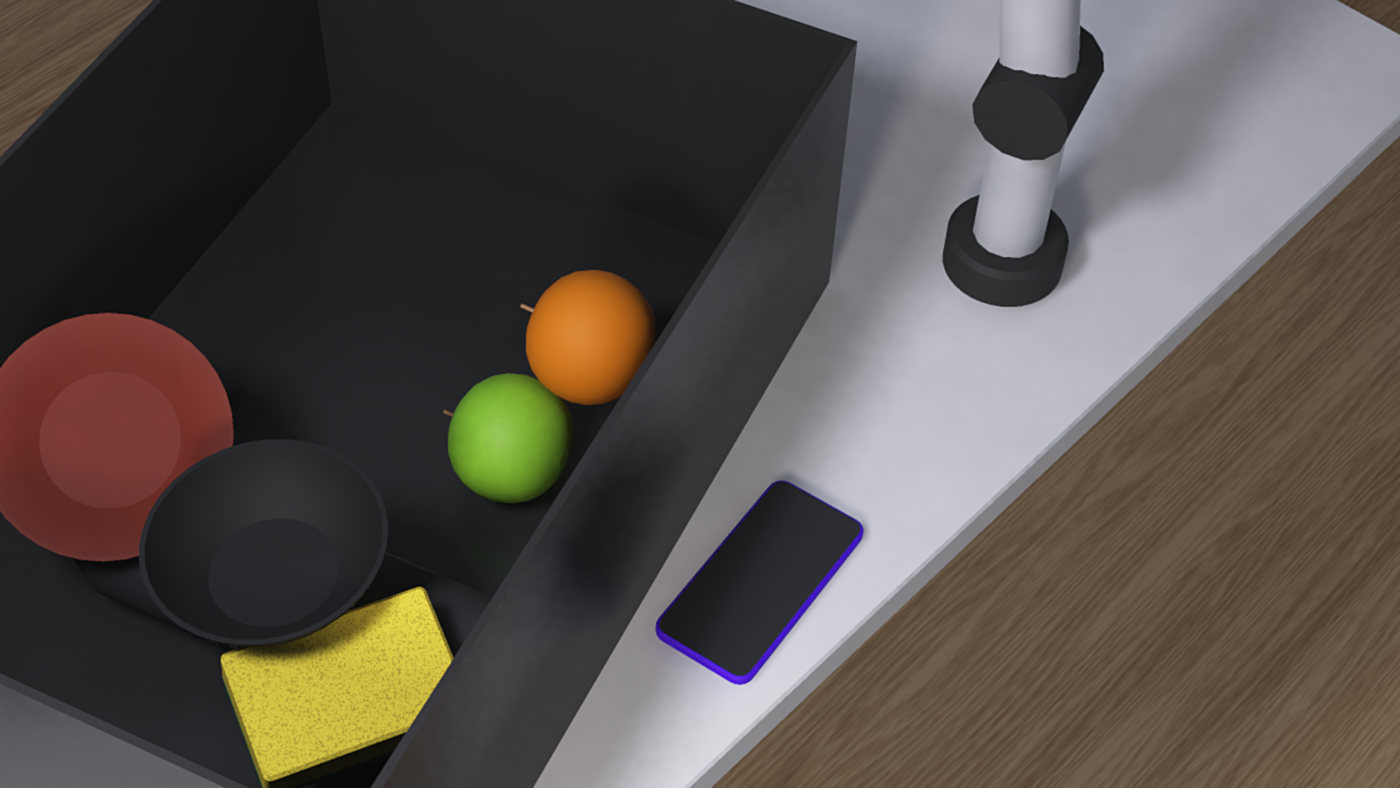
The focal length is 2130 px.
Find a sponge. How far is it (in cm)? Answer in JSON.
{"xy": [337, 690], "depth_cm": 112.3}
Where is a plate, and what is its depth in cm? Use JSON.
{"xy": [102, 430], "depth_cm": 122.7}
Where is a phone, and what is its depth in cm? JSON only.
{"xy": [759, 582], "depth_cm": 130.6}
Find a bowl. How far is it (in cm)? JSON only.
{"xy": [263, 542], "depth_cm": 117.5}
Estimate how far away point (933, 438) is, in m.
1.391
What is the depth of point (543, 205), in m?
1.508
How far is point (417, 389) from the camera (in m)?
1.400
